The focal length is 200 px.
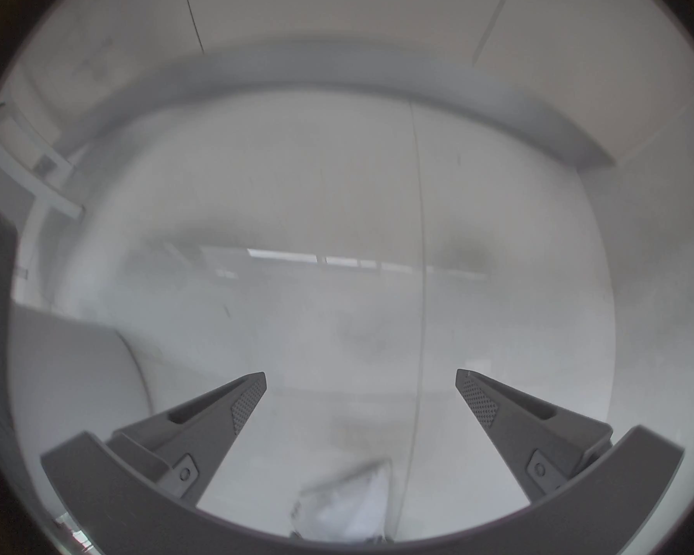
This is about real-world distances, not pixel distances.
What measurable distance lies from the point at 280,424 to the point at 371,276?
0.169 m

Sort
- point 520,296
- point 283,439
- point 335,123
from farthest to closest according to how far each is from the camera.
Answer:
point 335,123, point 520,296, point 283,439

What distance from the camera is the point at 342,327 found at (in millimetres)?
186

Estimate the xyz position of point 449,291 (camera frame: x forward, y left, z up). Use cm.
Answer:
(20.0, -11.0, -1.5)

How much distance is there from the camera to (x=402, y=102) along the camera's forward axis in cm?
28.4

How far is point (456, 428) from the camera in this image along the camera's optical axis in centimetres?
16.3

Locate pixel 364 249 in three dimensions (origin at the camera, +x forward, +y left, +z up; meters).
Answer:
(0.205, -0.018, 0.029)

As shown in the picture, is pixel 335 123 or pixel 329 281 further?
pixel 335 123

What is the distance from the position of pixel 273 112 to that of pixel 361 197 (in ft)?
0.728

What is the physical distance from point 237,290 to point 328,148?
210 millimetres

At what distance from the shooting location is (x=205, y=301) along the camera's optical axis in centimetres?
18.2

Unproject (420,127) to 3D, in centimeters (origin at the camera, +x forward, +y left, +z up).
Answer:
(26.6, -11.7, 24.3)

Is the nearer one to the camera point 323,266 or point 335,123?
point 323,266

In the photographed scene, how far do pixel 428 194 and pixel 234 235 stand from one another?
23.5 cm

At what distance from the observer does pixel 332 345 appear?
0.181 meters

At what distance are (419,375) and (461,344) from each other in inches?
2.21

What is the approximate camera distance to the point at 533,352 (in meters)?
0.186

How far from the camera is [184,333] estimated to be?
6.74 inches

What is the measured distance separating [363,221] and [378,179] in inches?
2.61

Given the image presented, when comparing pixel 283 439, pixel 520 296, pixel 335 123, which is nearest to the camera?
pixel 283 439

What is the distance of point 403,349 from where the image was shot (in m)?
0.183

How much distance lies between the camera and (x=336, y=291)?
7.62 inches
